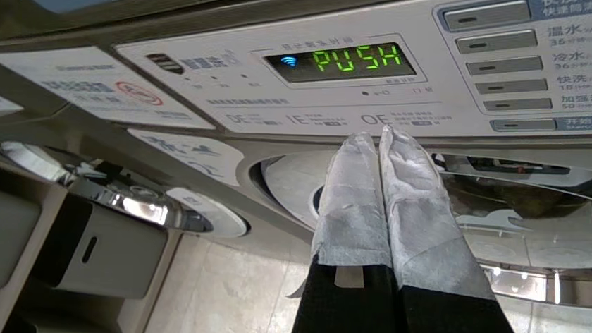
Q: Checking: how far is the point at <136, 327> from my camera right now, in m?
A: Looks like 1.570 m.
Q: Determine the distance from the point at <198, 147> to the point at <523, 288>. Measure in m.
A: 0.498 m or so.
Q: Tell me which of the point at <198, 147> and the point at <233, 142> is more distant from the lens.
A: The point at <198, 147> is further away.
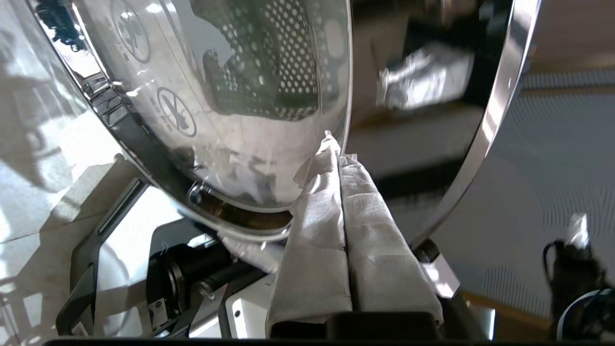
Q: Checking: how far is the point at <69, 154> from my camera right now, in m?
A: Looks like 0.721 m.
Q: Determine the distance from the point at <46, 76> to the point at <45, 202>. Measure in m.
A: 0.275 m or so.
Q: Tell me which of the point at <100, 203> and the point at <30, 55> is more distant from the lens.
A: The point at <100, 203> is further away.
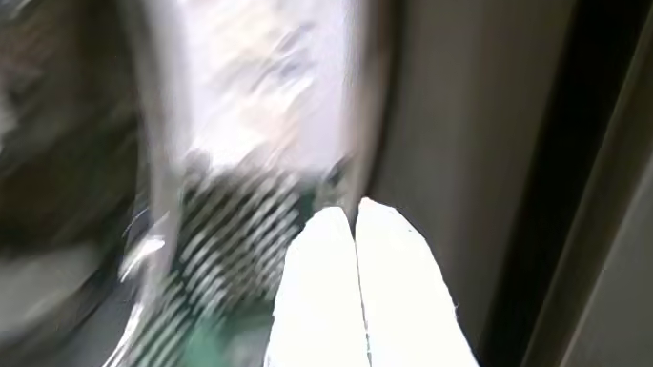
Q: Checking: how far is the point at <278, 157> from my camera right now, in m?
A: Looks like 0.199 m.
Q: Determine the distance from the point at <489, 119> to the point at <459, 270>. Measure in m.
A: 0.082 m or so.
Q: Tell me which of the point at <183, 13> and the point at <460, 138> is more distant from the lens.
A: The point at <460, 138> is further away.
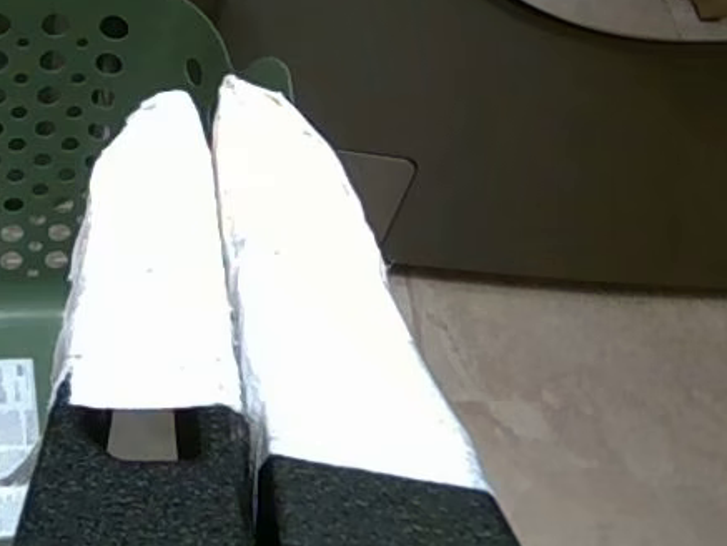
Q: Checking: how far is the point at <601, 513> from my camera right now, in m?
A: Looks like 0.916 m.
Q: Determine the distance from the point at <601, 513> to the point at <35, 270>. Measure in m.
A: 0.484 m or so.
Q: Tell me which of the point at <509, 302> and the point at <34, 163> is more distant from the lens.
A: The point at <509, 302> is further away.
